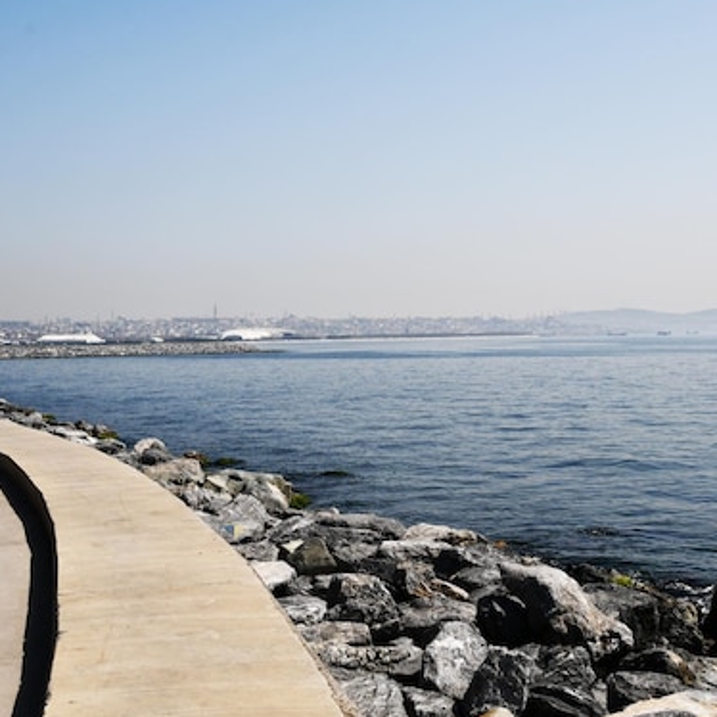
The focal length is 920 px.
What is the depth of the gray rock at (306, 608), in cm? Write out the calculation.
Opposite edges: (282, 608), (327, 608)
Physical size ~ 35.1 cm
Size in pixels = 327 - 282 = 45 px
Distance from the camera = focal length * physical size / size in pixels = 920 * 35.1 / 45 = 717.6 cm
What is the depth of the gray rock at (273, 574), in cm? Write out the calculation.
Opposite edges: (253, 570), (295, 570)
Physical size ~ 35.7 cm
Size in pixels = 295 - 253 = 42 px
Distance from the camera = focal length * physical size / size in pixels = 920 * 35.7 / 42 = 782.0 cm
